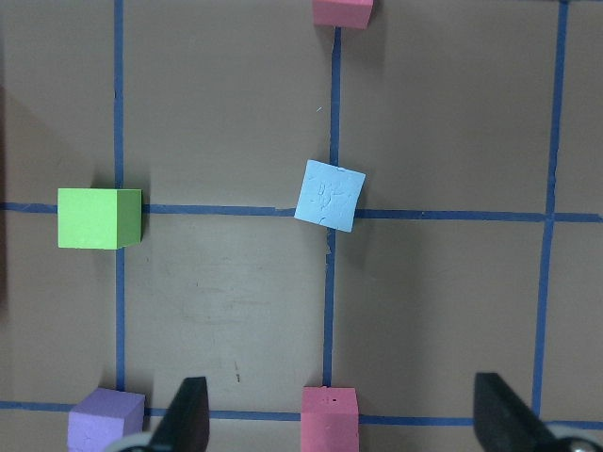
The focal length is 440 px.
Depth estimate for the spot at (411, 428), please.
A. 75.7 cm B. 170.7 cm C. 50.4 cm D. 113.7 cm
C.
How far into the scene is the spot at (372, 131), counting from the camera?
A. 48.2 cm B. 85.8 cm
A.
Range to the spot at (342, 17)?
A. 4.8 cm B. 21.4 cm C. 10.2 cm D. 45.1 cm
D.
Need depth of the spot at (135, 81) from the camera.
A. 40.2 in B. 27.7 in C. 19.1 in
C.
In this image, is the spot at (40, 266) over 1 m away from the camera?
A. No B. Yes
A.
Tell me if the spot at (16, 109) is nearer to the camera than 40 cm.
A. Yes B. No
B.
